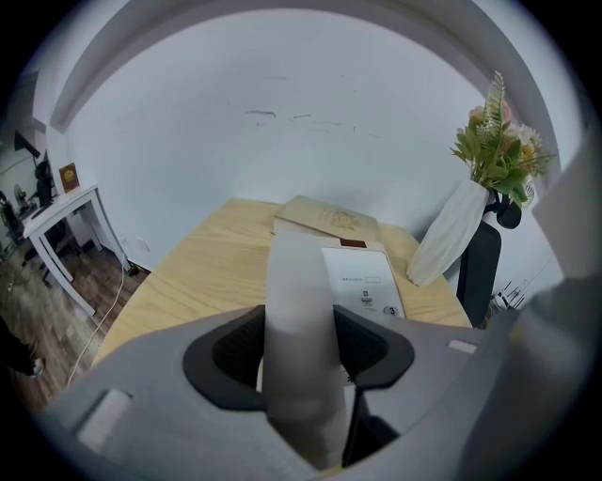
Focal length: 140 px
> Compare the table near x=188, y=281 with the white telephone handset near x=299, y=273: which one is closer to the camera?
The white telephone handset
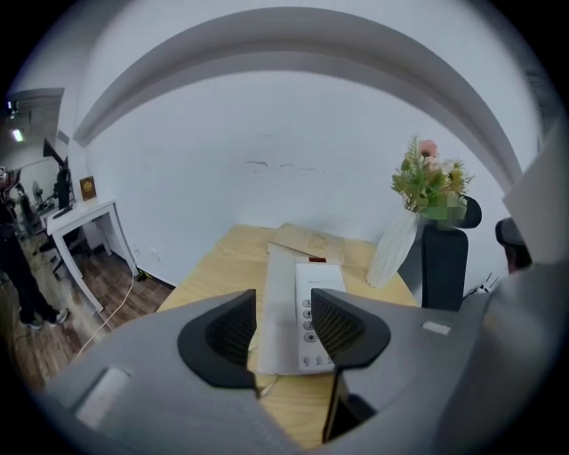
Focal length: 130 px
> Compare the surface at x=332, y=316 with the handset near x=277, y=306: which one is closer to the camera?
The surface at x=332, y=316
